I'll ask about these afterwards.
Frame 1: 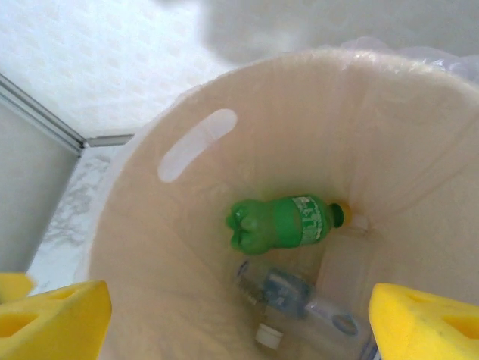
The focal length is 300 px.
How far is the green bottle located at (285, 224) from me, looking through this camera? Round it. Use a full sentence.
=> The green bottle located at (285, 224) appears at a camera distance of 33 centimeters.
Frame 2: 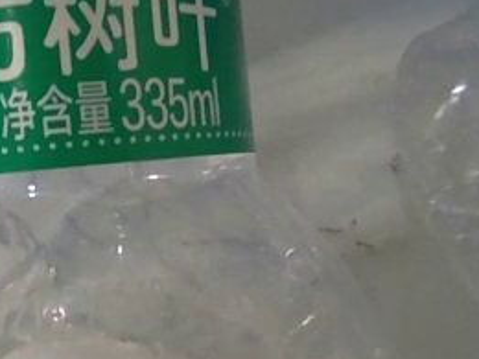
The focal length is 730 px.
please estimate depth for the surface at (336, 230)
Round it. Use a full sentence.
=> The camera's distance to the surface at (336, 230) comes out to 11 centimeters.
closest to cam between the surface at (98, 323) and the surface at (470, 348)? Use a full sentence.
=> Between the surface at (98, 323) and the surface at (470, 348), the one more in the foreground is the surface at (98, 323).
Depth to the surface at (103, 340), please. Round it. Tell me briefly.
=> The surface at (103, 340) sits 7 centimeters from the camera.
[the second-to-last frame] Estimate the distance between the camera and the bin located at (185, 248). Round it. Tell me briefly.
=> The bin located at (185, 248) sits 29 centimeters from the camera.
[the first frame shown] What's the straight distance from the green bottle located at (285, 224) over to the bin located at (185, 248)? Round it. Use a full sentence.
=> Between the green bottle located at (285, 224) and the bin located at (185, 248), the distance is 11 centimeters.
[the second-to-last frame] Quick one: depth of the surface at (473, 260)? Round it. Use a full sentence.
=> The z-distance from the camera to the surface at (473, 260) is 20 centimeters.
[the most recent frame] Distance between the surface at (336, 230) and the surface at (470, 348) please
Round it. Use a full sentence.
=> In the real scene, the surface at (336, 230) and the surface at (470, 348) are separated by 3 centimeters, point to point.
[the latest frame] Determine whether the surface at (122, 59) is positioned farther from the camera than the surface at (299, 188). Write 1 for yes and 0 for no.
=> 0
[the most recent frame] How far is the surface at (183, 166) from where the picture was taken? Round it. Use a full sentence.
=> Seen from the camera, the surface at (183, 166) lies at a depth of 8 centimeters.
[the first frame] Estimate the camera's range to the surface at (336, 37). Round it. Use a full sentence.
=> Measured from the camera, the surface at (336, 37) is 41 centimeters away.
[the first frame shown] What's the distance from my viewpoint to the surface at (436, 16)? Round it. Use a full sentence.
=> The camera's distance to the surface at (436, 16) comes out to 37 centimeters.
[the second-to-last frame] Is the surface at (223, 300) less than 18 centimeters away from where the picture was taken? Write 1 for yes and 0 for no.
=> 0
